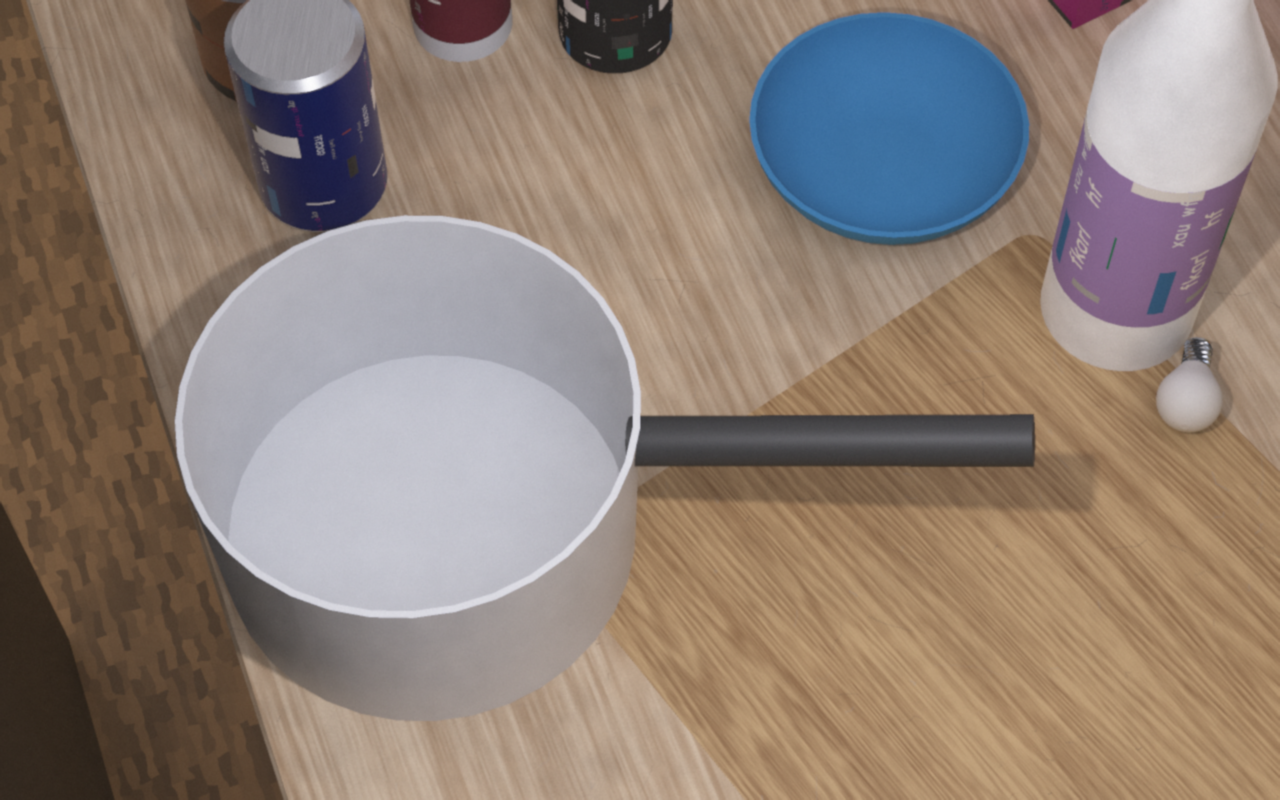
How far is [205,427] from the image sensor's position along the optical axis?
1083mm

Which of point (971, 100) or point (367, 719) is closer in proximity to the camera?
point (367, 719)

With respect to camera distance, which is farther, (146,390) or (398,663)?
(146,390)

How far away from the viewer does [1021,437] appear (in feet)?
3.28

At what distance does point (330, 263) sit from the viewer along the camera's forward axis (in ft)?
3.62

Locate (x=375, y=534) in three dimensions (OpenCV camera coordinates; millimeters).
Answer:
(-124, 63, 1135)

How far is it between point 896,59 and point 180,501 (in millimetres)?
1042

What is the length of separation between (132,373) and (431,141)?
993 millimetres

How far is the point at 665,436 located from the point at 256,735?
1.06m

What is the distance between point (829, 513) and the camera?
1.14 meters

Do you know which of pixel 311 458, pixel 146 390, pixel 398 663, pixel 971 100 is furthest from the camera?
pixel 146 390

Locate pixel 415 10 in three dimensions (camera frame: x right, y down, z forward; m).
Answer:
(-0.117, -0.203, 1.264)

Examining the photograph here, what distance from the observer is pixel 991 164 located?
48.34 inches

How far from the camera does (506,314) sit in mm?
1141

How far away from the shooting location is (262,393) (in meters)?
1.14

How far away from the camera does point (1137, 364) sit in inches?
46.38

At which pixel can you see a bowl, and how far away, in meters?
[889, 127], 1.253 meters

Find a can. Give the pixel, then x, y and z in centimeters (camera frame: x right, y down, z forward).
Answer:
(308, 110), at (-15.5, -13.6, 113.7)

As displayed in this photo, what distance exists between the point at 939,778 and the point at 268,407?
1.174 feet
